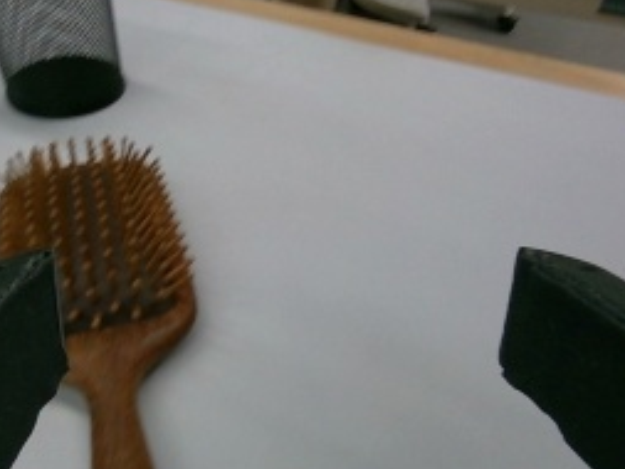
Is the cup at pixel column 50, row 28 at less than 20 cm from the camera? Answer yes or no.
=> no
Estimate the true distance between the cup at pixel column 50, row 28 and the spot at pixel column 401, row 164.
=> 22.2 cm
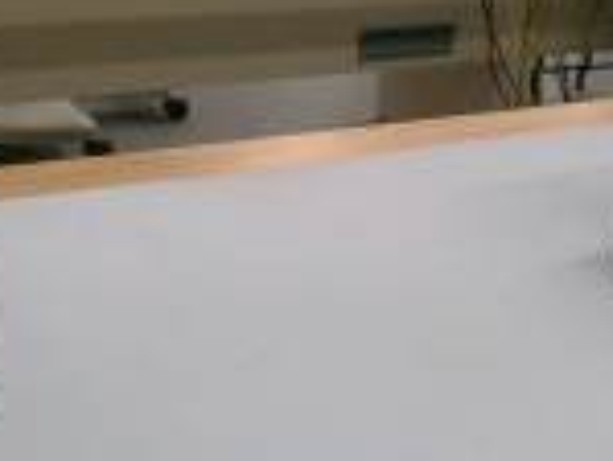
Is the spot at pixel column 318, row 10 at less than 400 cm from the camera? Answer yes or no.
=> yes
Estimate the true distance between the spot at pixel column 109, row 351 and the spot at pixel column 265, row 294.
=> 7.3 cm
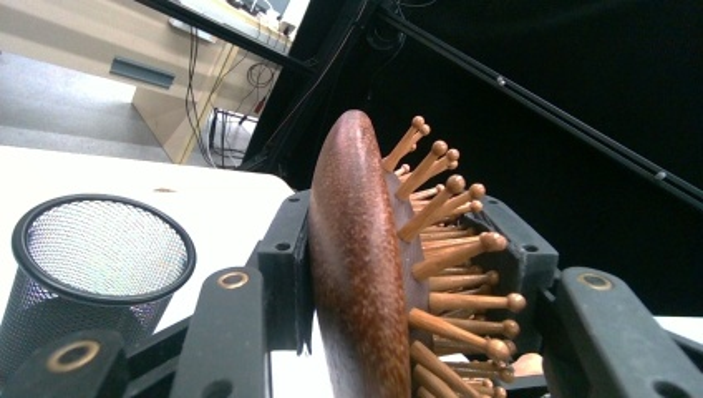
Is the spot at pixel column 113, row 93 at less than 430 cm from the camera? Answer yes or no.
=> yes
Estimate the true distance between the spot at pixel column 637, row 259 and the spot at pixel column 335, row 214.
=> 123.3 cm
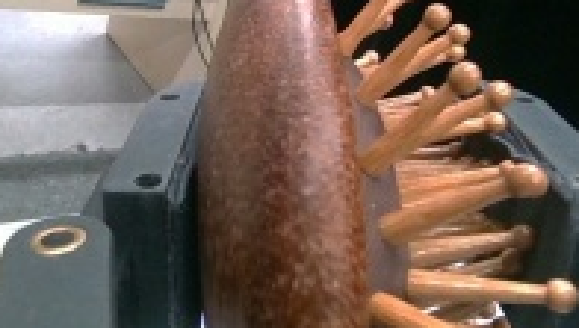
Is the brush at pixel column 285, row 229 at less than 3 cm from the camera? Answer yes or no.
=> no
Estimate the true distance between the brush at pixel column 285, row 229 and the spot at pixel column 311, row 252.
=> 0.4 cm
